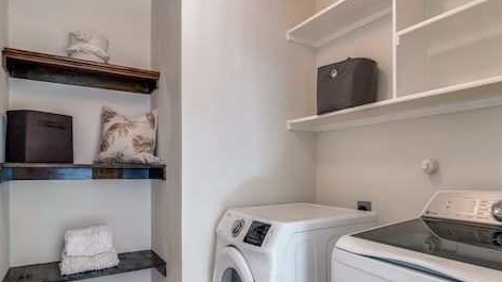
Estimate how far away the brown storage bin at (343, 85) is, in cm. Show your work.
Endpoints: (316, 85), (377, 85)
Actual size ≈ 32.6 cm
Apparent size = 377 − 316 = 61 px
Focal length ≈ 310 px
Depth = focal length × actual size / apparent size = 310 × 32.6 / 61 = 165.7 cm
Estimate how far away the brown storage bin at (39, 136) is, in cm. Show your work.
Endpoints: (5, 136), (73, 136)
Actual size ≈ 37.2 cm
Apparent size = 73 − 5 = 68 px
Depth = focal length × actual size / apparent size = 310 × 37.2 / 68 = 169.6 cm
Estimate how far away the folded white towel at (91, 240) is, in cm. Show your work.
Endpoints: (63, 245), (112, 236)
Actual size ≈ 31.0 cm
Apparent size = √((112 − 63)² + (245 − 236)²) = 50 px
Depth = focal length × actual size / apparent size = 310 × 31.0 / 50 = 192.2 cm
